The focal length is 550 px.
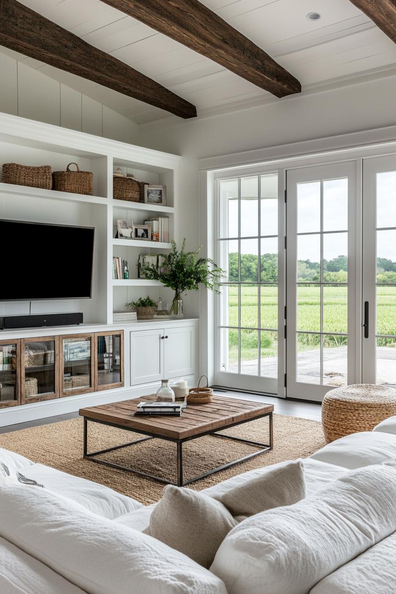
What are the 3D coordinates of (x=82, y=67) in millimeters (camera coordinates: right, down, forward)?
(-1028, -2046, 4889)

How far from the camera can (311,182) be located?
506 centimetres

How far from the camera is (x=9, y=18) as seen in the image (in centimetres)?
425

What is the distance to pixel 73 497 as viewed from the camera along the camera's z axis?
1.93 meters

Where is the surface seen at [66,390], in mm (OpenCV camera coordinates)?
(-1135, 804, 4767)

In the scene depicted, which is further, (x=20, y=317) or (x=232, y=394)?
(x=232, y=394)

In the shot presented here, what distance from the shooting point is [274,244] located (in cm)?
536

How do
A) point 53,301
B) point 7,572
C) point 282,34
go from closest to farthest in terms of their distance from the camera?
point 7,572 → point 282,34 → point 53,301

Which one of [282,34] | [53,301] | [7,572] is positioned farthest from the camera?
[53,301]

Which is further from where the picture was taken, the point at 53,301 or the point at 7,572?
the point at 53,301

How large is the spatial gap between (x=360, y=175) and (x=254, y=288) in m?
1.50

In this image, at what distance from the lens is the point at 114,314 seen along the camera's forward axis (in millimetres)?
5452

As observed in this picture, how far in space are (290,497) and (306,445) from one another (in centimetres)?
255

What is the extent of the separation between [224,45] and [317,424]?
304cm

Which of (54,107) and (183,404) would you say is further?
(54,107)

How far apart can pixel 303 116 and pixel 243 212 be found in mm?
1125

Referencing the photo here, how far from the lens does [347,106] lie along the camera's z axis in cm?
468

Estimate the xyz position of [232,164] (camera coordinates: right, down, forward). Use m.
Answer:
(0.34, -1.32, 5.47)

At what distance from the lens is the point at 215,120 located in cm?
565

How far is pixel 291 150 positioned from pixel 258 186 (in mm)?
576

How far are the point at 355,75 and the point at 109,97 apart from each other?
8.24 ft

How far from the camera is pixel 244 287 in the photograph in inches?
221

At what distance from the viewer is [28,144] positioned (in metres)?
4.89
